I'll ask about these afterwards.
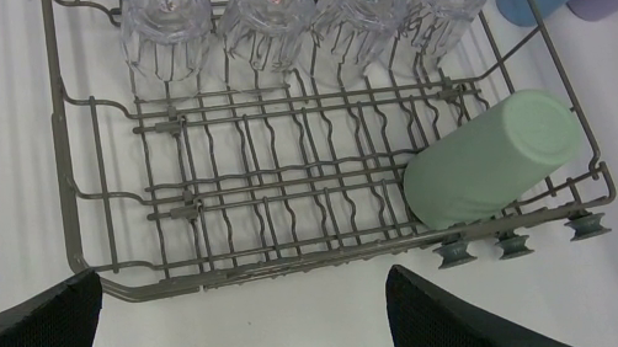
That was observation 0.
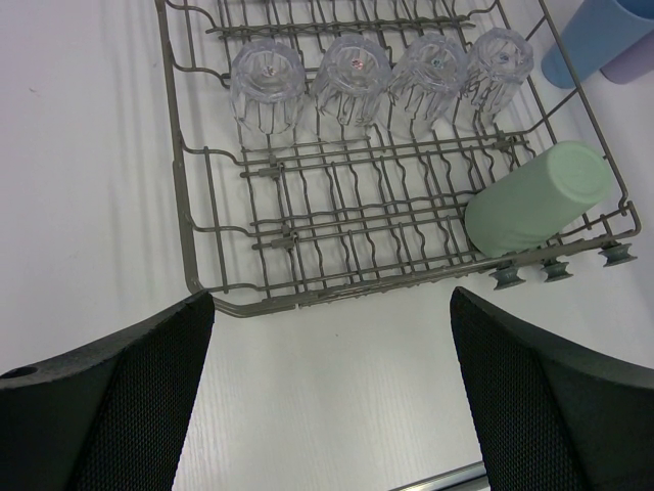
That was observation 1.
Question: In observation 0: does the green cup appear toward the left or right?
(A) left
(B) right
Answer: B

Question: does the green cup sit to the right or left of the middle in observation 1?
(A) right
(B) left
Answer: A

